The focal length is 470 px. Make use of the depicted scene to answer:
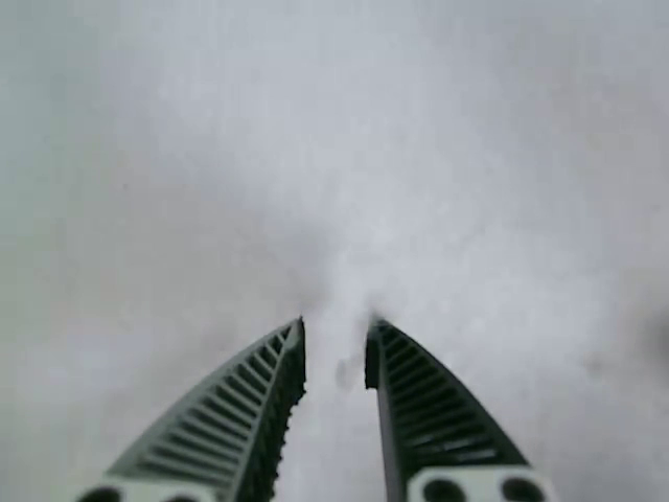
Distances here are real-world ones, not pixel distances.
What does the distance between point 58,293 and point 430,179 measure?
0.387ft

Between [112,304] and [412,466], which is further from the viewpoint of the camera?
[112,304]

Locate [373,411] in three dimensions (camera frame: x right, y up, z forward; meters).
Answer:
(0.012, -0.049, 0.146)

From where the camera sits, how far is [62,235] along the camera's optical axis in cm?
14.3

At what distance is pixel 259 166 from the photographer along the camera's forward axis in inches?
5.65

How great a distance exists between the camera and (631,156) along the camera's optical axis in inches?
5.71

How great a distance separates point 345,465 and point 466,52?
13.2 cm

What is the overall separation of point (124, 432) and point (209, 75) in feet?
0.365

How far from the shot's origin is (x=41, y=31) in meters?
0.141

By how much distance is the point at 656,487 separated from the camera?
0.490 feet

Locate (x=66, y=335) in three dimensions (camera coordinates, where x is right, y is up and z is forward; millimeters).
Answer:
(-81, -25, 144)

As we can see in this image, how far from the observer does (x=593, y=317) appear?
5.77 inches

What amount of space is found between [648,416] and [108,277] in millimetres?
173

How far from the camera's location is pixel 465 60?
144 millimetres

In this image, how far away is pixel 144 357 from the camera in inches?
5.69

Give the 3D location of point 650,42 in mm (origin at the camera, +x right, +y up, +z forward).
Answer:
(97, 65, 144)

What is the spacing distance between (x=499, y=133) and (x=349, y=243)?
0.056 metres

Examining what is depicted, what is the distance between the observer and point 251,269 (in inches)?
5.68

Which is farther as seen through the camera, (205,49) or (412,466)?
(205,49)

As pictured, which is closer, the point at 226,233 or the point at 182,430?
the point at 182,430

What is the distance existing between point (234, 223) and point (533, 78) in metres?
0.101
